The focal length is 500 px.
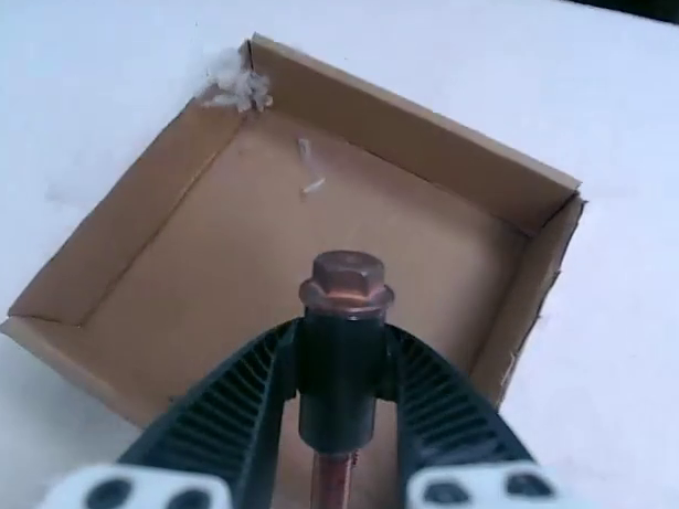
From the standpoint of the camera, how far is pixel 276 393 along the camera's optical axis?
0.108 meters

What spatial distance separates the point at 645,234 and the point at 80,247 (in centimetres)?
23.8

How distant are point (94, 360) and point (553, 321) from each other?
0.183m

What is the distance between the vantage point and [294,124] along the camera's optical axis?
0.789ft

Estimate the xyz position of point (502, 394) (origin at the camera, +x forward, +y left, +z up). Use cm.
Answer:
(16.1, -5.3, -4.6)

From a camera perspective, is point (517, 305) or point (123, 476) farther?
point (517, 305)

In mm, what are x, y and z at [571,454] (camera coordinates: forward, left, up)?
(191, -90, -77)

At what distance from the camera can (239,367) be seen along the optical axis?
109 millimetres

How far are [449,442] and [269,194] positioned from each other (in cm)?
16.0

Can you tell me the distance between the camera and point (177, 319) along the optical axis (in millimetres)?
209

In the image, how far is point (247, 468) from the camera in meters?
0.082

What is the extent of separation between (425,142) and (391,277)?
6.0 centimetres

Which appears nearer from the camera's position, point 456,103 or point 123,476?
point 123,476

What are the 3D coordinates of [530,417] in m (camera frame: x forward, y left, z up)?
(0.197, -0.076, -0.065)

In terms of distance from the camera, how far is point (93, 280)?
0.652 feet

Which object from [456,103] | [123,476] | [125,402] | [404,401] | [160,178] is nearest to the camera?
[123,476]

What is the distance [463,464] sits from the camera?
80mm

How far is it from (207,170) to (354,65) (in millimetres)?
99

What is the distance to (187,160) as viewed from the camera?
214 mm

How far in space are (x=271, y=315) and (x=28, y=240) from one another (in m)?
0.121

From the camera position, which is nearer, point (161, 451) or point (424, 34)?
point (161, 451)

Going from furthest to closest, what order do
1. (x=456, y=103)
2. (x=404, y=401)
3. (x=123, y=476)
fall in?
(x=456, y=103)
(x=404, y=401)
(x=123, y=476)

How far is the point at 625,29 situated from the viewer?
0.271 meters
